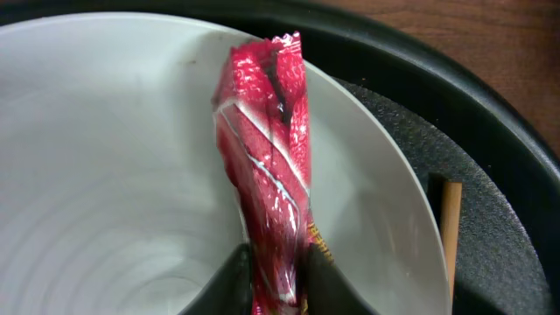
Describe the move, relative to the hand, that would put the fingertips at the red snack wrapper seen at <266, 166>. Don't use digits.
zero centimetres to the left, then four centimetres up, then zero centimetres back
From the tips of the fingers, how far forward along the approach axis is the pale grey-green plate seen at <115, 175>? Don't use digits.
one centimetre
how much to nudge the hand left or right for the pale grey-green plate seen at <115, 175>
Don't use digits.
five centimetres to the left
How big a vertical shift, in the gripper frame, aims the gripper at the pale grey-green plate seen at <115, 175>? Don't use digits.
three centimetres up
